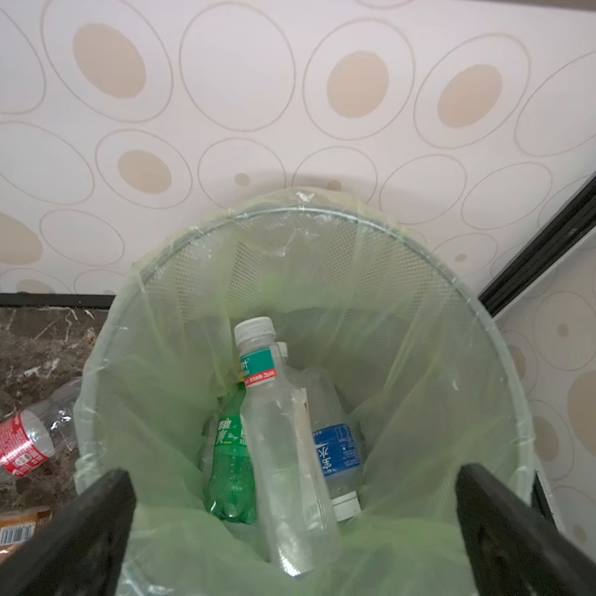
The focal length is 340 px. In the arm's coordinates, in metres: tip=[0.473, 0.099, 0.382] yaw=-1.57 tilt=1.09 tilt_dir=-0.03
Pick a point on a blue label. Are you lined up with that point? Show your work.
Blue label: at (337, 451)
Going straight down, the gripper lands at: (273, 525)
Error right in the image ≈ 0.058 m
Error up in the image ≈ 0.056 m
Image right, in the arm's axes = (cos(yaw), sin(yaw)) = (cos(-1.57), sin(-1.57)) = (0.001, -1.000)
Image up, in the arm's axes = (-sin(yaw), cos(yaw)) = (1.000, 0.001)
Move = error right × image right + error up × image up = 0.058 × (0.001, -1.000) + 0.056 × (1.000, 0.001) = (0.056, -0.058) m
Goal = tip + move = (0.473, 0.099) + (0.056, -0.058) = (0.529, 0.041) m
Distance to move = √(0.056² + (-0.058)²) = 0.081 m
Lined up (within 0.02 m)? 0.081 ≥ 0.02, so no
